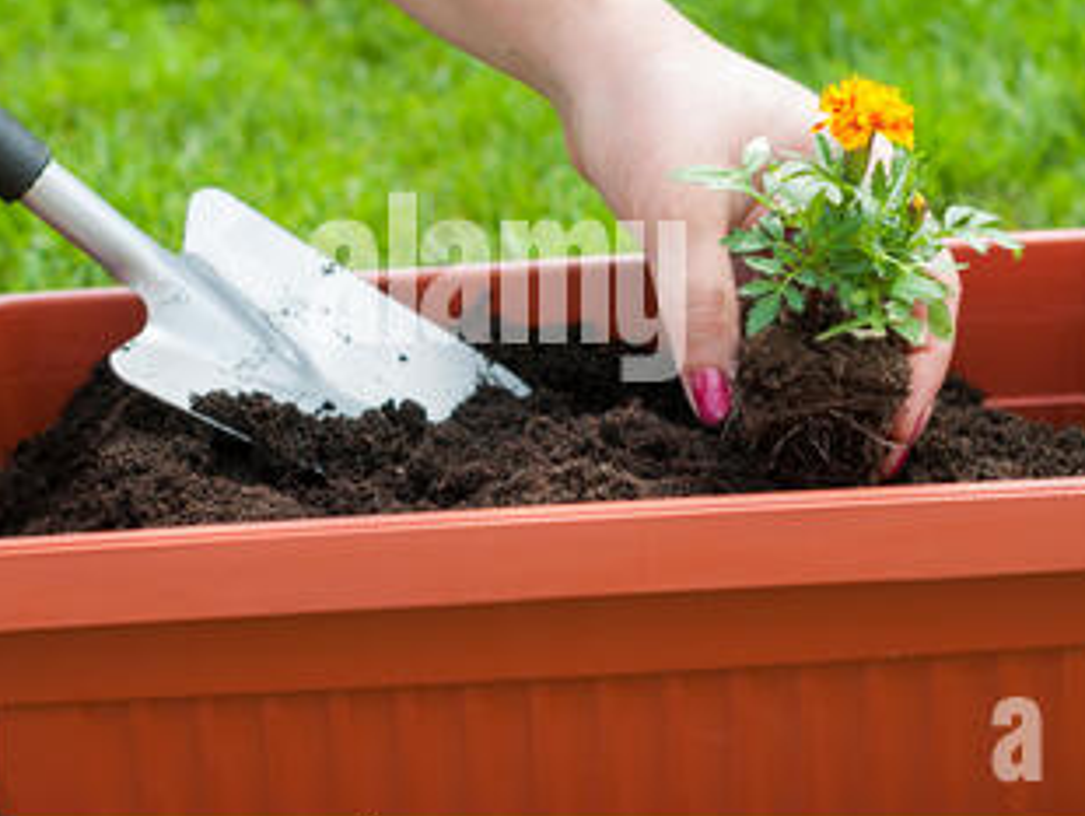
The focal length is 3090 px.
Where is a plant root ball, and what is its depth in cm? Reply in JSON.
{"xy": [813, 408], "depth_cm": 88.7}
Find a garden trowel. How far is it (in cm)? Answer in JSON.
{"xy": [190, 292], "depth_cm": 99.4}
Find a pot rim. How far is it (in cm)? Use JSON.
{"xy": [579, 534], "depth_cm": 84.5}
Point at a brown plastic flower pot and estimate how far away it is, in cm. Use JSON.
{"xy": [600, 600], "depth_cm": 86.0}
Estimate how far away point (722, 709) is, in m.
0.879
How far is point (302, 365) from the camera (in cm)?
99.4
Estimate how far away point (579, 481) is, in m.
0.909
